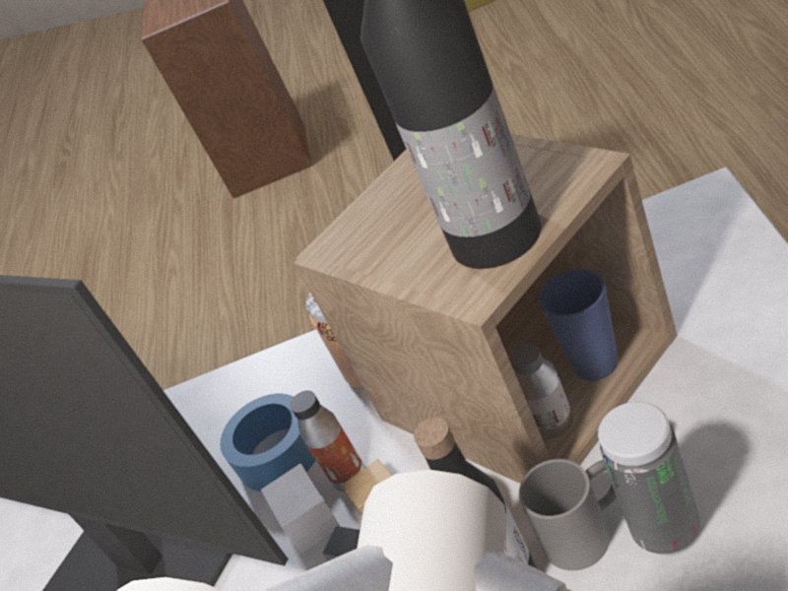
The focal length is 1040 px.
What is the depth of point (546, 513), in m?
1.01
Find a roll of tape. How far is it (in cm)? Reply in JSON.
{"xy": [255, 431], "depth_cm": 124.7}
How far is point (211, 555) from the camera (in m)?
1.14
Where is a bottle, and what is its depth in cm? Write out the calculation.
Location: (326, 438)
Edges: (309, 448), (342, 428)
Apparent span = √((342 - 309)² + (448 - 428)²) = 39 px
Actual span ≈ 4.1 cm
Depth = focal length × actual span / apparent span = 1040 × 4.1 / 39 = 109.3 cm
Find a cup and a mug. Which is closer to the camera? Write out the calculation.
Cup: at (584, 327), depth ≈ 105.6 cm
Mug: at (574, 528), depth ≈ 93.5 cm
Comparison: 93.5 < 105.6
Closer: mug
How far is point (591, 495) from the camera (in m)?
0.94
